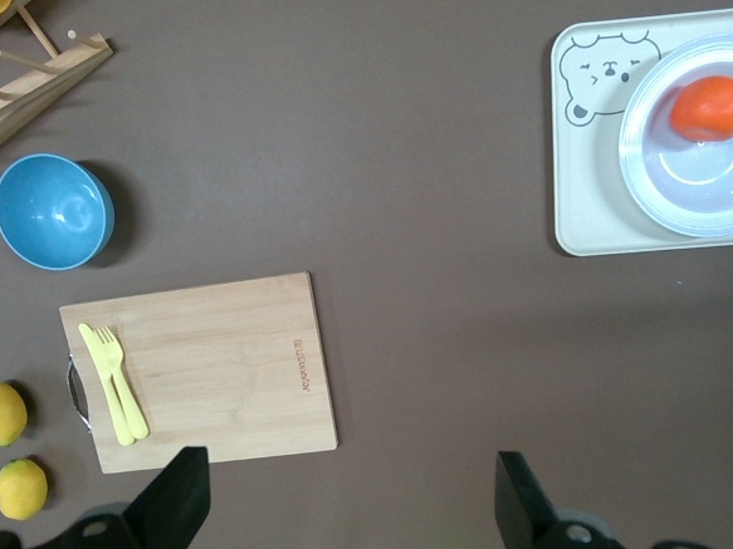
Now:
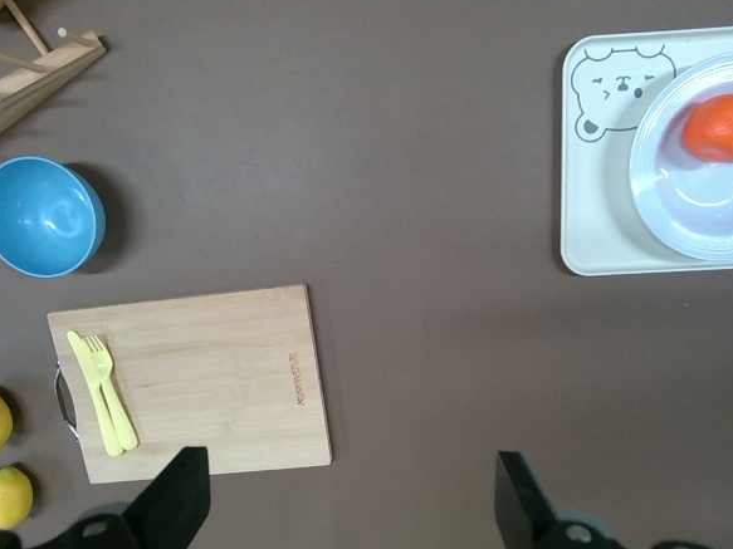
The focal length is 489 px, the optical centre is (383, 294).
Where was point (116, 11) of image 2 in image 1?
[122, 15]
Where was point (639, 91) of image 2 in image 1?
[625, 75]
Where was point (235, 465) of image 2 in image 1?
[243, 452]
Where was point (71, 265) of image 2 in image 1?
[81, 258]
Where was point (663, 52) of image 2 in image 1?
[647, 37]
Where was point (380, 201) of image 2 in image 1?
[378, 189]
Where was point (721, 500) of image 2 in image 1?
[722, 476]
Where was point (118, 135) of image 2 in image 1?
[126, 132]
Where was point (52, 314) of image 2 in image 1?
[64, 307]
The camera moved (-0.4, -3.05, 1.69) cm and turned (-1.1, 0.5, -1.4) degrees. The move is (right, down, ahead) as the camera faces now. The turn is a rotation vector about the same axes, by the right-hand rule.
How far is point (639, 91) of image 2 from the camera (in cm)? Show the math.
Same point in image 1: (625, 75)
Lens distortion: small
Without the rotation = (625, 75) rotated by (1.1, -0.5, 1.4) degrees = (627, 71)
Shift in y = 71 - 91 = -20 px
Pixels from centre = 71 - 294 = -223 px
Depth = (focal length * move down - pixels from centre * move ahead) / shift = (489 * (-3.05) - (-223) * 1.69) / (-20) = (-1491.45 - (-376.87)) / (-20) = -1114.58 / (-20) = 55.7 cm
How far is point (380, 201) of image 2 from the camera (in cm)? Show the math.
Same point in image 1: (378, 189)
Lens distortion: small
Without the rotation = (378, 189) rotated by (1.1, -0.5, 1.4) degrees = (376, 179)
Shift in y = 179 - 201 = -22 px
Pixels from centre = 179 - 294 = -115 px
Depth = (focal length * move down - pixels from centre * move ahead) / shift = (489 * (-3.05) - (-115) * 1.69) / (-22) = (-1491.45 - (-194.35)) / (-22) = -1297.1 / (-22) = 59.0 cm
